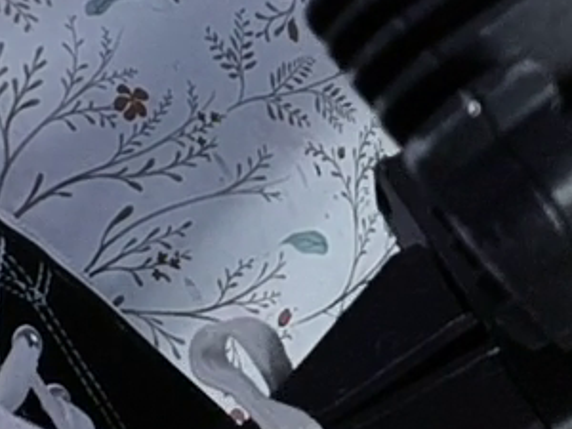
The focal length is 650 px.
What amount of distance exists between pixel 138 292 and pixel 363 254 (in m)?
0.12

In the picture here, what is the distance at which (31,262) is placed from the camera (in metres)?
0.15

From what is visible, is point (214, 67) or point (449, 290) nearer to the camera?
point (449, 290)

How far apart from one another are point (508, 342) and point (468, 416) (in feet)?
0.05

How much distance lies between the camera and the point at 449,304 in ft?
0.38

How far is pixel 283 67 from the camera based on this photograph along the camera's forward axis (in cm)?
28.2

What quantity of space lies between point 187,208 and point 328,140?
0.09 m

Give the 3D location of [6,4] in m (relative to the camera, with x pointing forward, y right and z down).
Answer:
(0.191, -0.092, -0.066)

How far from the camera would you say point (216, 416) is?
0.18 m

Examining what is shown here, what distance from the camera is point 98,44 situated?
0.703 ft

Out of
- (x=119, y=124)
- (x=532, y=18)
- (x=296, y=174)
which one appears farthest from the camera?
(x=296, y=174)

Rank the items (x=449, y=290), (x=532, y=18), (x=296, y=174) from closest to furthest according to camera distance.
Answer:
1. (x=532, y=18)
2. (x=449, y=290)
3. (x=296, y=174)

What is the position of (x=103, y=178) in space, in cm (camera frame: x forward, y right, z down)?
(20.7, -5.9, -1.1)

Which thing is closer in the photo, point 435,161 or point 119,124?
point 435,161

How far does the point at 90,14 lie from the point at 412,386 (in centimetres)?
16.9

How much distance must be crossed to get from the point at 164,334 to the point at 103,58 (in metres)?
0.10

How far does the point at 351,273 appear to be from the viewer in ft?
0.94

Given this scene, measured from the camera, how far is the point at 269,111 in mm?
269

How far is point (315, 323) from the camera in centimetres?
26.2

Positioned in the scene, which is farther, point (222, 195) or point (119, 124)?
point (222, 195)

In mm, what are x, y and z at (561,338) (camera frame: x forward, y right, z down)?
(75, 34, 16)

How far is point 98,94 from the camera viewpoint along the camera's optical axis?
0.21 m

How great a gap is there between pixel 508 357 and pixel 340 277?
17.1 cm
